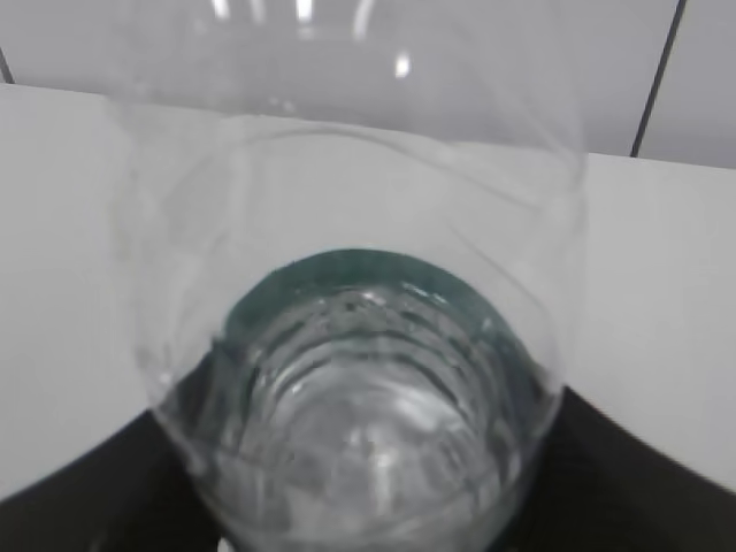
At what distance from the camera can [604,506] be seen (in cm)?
6.5

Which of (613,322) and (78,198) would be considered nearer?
(613,322)

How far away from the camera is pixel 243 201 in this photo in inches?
11.26

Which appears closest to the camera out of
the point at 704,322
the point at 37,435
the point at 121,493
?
the point at 121,493

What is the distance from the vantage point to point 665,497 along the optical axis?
66 mm

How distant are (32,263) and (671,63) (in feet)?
1.038

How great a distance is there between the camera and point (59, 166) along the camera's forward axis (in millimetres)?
313

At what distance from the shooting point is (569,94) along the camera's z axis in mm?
310

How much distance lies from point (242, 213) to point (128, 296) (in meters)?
0.069

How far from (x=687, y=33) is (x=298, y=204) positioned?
205 mm

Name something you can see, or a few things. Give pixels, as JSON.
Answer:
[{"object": "bottle", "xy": [355, 380]}]

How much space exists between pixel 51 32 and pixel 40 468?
297 mm

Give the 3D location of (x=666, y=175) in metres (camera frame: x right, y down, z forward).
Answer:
(0.149, -0.040, 0.287)

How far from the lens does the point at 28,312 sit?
0.742 ft

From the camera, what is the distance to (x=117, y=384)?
0.646ft

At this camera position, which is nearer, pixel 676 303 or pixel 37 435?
pixel 37 435

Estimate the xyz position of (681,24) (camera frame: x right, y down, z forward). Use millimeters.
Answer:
(148, -110, 272)

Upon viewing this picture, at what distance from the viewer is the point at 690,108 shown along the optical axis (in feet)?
0.974
